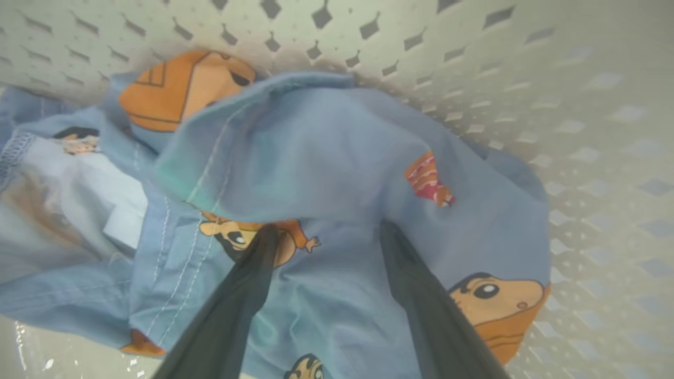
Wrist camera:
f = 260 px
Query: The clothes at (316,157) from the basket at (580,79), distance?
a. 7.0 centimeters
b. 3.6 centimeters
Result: a
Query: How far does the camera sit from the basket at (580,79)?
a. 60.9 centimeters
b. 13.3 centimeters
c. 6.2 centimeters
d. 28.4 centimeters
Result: c
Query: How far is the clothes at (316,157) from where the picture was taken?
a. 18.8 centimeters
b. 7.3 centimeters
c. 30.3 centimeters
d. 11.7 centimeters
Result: b
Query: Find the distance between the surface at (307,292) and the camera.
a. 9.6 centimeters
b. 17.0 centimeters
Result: a
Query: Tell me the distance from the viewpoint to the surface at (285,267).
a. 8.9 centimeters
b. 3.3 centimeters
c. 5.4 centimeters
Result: a
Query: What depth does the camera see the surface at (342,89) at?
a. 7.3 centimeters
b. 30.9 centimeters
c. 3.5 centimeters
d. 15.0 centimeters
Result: a
